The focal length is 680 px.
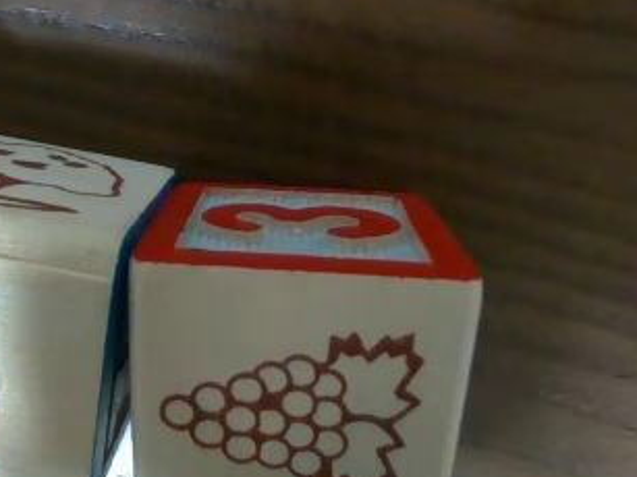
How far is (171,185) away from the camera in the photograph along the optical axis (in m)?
0.075

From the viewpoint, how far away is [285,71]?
0.077m

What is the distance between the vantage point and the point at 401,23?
7.6 cm

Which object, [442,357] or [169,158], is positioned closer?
[442,357]

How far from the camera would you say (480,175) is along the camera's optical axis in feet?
0.268

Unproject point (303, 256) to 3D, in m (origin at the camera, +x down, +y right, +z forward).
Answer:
(0.002, -0.001, 0.060)

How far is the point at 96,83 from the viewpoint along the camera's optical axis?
0.077 meters

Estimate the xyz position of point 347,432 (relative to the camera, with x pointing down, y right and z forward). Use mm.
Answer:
(18, 3, 61)

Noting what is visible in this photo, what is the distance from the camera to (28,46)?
75 millimetres

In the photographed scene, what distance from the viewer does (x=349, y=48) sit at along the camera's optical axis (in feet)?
0.253

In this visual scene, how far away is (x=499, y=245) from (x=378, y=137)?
2.0 centimetres

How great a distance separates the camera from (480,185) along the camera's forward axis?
3.23 inches

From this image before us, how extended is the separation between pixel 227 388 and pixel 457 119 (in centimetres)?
4.1

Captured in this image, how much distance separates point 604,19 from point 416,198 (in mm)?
27

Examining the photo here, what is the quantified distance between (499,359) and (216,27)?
0.054 m

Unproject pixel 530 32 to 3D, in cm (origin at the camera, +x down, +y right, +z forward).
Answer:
(-2.2, 2.2, 7.7)

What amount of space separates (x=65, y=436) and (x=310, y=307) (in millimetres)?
25

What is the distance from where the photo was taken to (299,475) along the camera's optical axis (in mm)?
62

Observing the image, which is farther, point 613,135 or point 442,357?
point 613,135

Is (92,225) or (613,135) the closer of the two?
(92,225)
